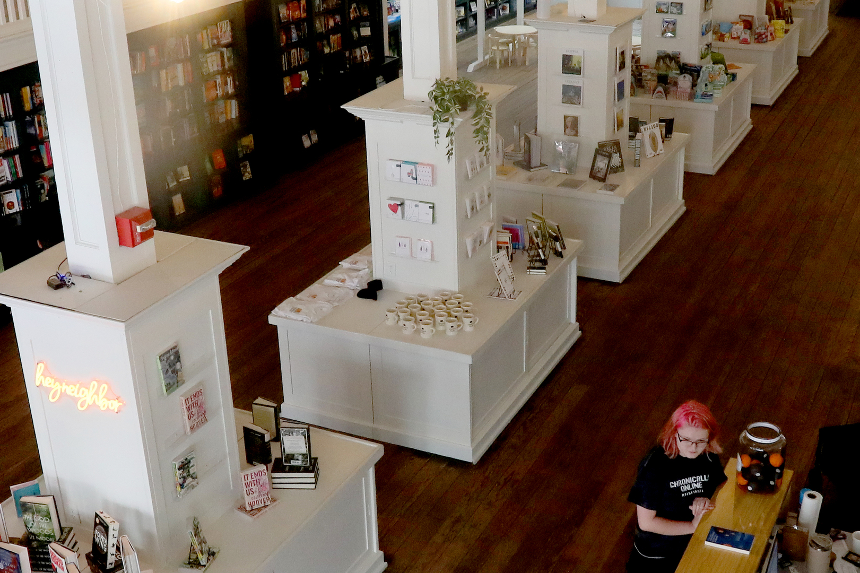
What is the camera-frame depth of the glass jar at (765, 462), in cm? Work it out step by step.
Opposite edges: (762, 422), (762, 493)
True size across the view ≈ 32.5 cm
Size in pixels = 493 - 422 = 71 px
Focal length ≈ 1150 px
Depth = focal length * true size / size in pixels = 1150 * 32.5 / 71 = 526.4 cm
